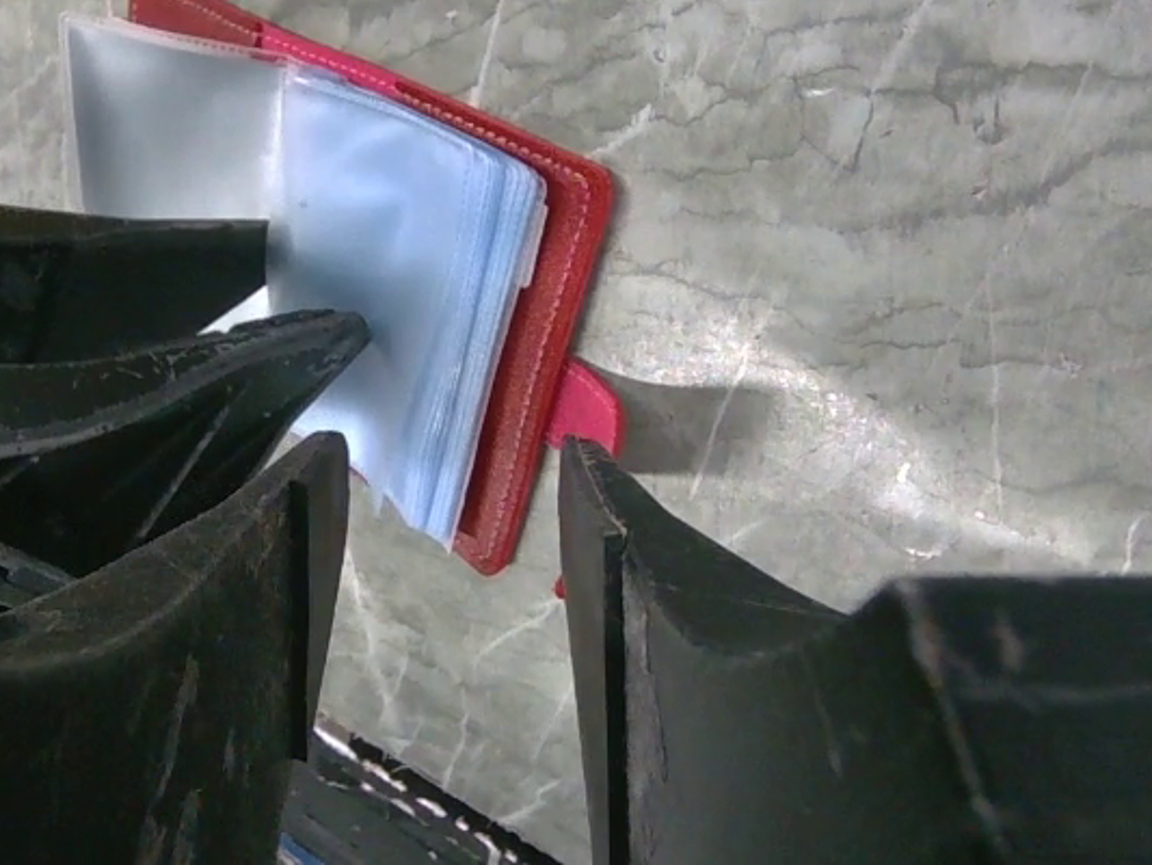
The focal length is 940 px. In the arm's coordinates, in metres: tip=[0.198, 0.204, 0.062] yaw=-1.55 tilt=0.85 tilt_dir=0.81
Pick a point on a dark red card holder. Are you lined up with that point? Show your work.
Dark red card holder: pixel (550, 394)
Spot straight below the gripper: (632, 368)
Error right in the image ≈ -0.017 m
Error up in the image ≈ -0.010 m
Image right, in the arm's axes = (cos(yaw), sin(yaw)) = (cos(-1.55), sin(-1.55)) = (0.021, -1.000)
Image up, in the arm's axes = (-sin(yaw), cos(yaw)) = (1.000, 0.021)
Move = error right · image right + error up · image up = -0.017 · (0.021, -1.000) + (-0.010) · (1.000, 0.021) = (-0.010, 0.017) m
New position = tip + move = (0.198, 0.204) + (-0.010, 0.017) = (0.188, 0.221) m
Length of the move = √((-0.010)² + 0.017²) = 0.01972 m
Lined up (within 0.02 m)? 0.01972 < 0.02, so yes
